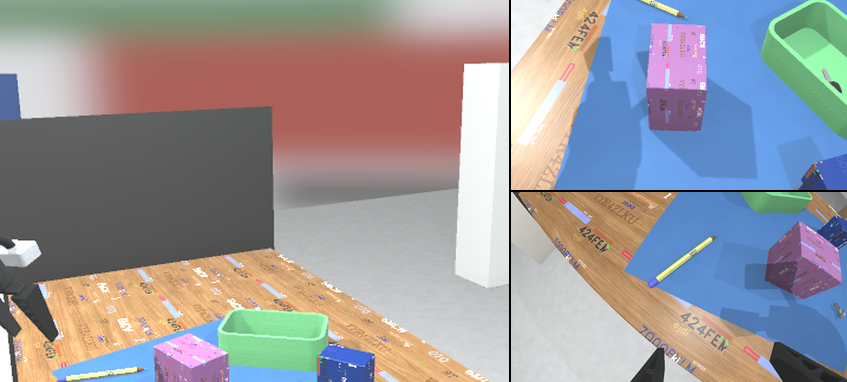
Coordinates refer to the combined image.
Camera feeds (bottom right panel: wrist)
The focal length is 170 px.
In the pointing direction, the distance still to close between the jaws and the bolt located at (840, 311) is 146mm.
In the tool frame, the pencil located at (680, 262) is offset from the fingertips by 25mm to the left, 49mm up and 164mm forward.
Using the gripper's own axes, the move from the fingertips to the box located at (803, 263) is 137mm to the right, 57mm up and 97mm forward.
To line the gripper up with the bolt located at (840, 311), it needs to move 324mm to the right.
